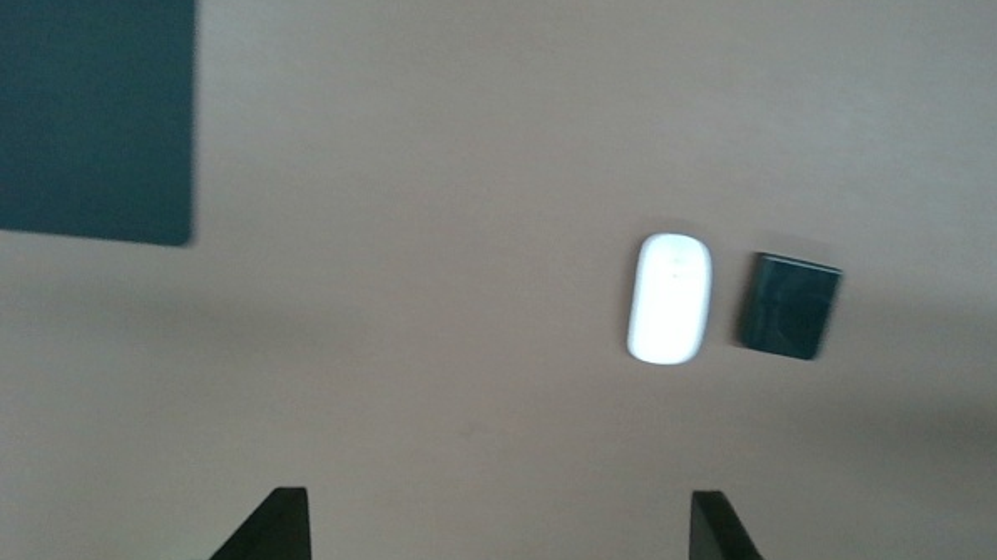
1. Compute the lateral displacement of the mouse from the center of the fingertips.
118 mm to the right
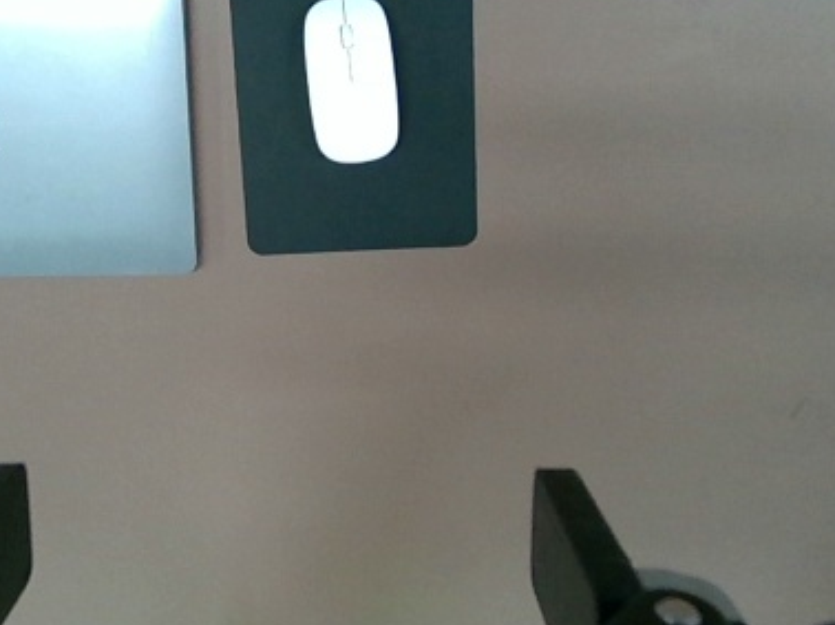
2. Compute the lateral displacement of the mouse from the center of the fingertips.
22 mm to the right
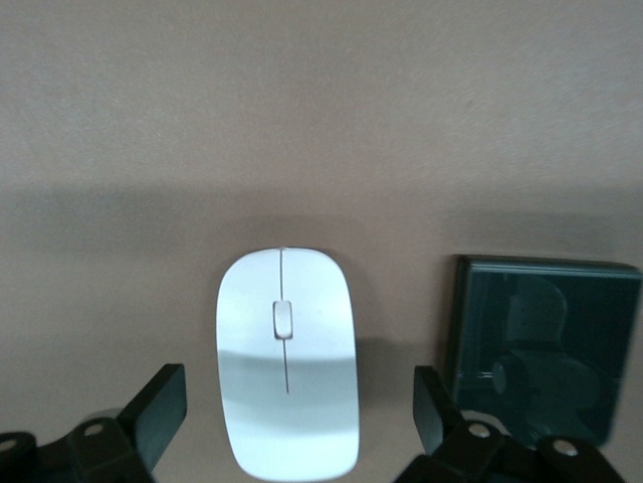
3. Compute the lateral displacement of the mouse from the center of the fingertips.
4 mm to the left
